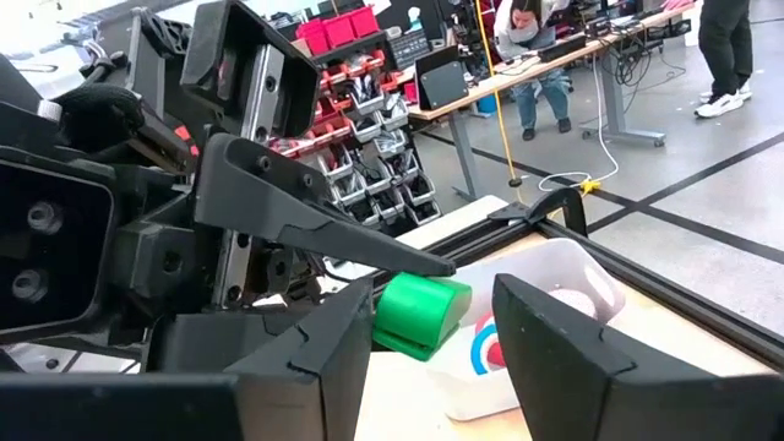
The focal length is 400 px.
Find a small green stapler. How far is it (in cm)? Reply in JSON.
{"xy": [418, 311], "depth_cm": 10.0}
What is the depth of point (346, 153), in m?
2.173
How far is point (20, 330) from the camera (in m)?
0.107
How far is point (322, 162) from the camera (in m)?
2.159
